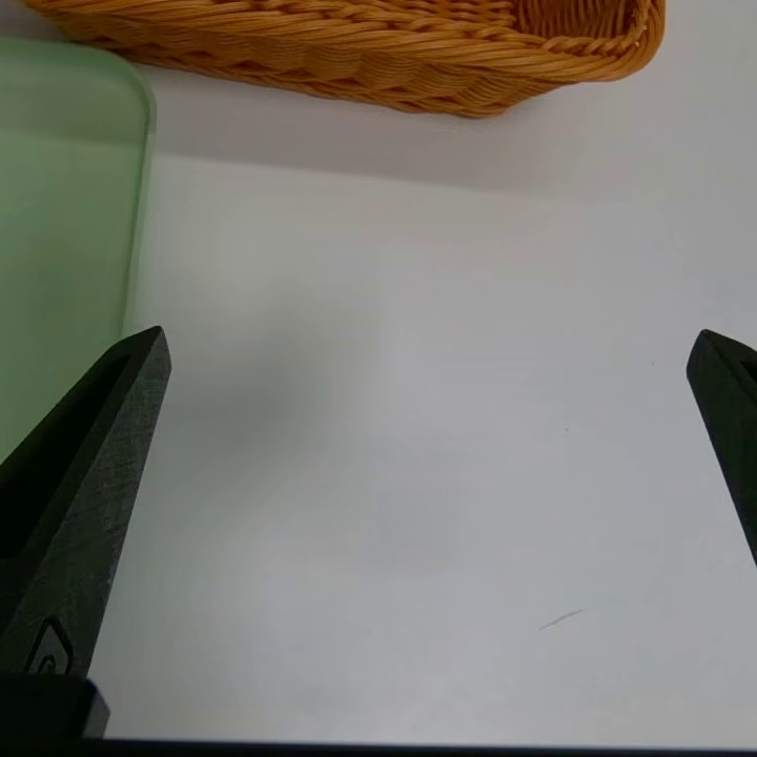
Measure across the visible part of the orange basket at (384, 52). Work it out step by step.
Actual size: about 23.6 cm
Opposite edges: (128, 59), (651, 59)
Size in the image = 651 - 128 = 523 px
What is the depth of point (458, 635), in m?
0.295
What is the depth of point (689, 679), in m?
0.307
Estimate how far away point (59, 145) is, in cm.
31.4
